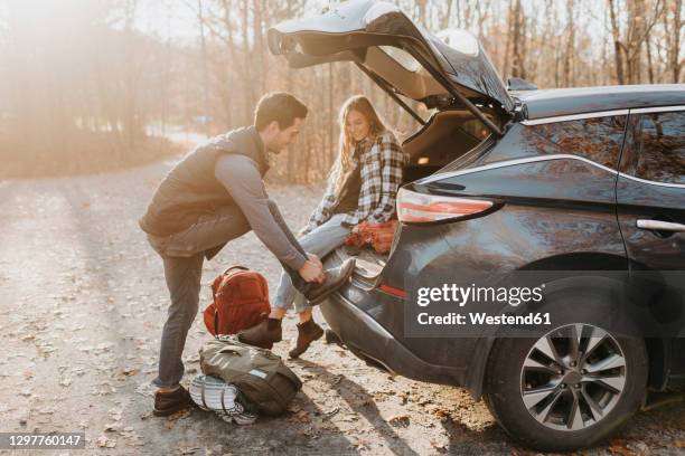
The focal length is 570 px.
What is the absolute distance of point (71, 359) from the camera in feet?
15.4

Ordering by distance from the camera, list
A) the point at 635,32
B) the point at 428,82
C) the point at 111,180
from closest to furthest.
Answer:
the point at 428,82
the point at 635,32
the point at 111,180

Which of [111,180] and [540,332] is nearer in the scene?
[540,332]

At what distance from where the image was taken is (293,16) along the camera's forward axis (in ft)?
60.8

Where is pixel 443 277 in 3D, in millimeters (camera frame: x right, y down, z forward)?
(522, 257, 2924)

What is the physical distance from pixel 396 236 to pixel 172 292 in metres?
1.56

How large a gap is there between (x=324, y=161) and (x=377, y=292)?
60.8ft

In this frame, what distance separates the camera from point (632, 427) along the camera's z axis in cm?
340

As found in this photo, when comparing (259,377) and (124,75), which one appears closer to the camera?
(259,377)

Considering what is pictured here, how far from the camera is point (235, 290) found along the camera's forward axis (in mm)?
4211

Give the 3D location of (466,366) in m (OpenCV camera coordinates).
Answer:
(0.65, 0.72, 2.96)

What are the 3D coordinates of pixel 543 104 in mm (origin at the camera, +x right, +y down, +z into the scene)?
(1082, -666, 3057)

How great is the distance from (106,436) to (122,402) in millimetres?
463

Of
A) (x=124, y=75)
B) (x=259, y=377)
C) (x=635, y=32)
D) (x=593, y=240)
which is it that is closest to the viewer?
(x=593, y=240)

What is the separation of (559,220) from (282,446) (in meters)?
1.97

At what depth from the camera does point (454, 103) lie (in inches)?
164

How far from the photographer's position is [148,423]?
362cm

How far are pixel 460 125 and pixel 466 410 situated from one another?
7.17 ft

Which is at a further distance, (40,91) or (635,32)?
(40,91)

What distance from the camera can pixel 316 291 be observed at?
364 centimetres

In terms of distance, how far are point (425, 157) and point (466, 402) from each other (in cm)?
205

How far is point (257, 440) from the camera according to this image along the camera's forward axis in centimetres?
333

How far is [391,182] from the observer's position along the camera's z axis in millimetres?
4434
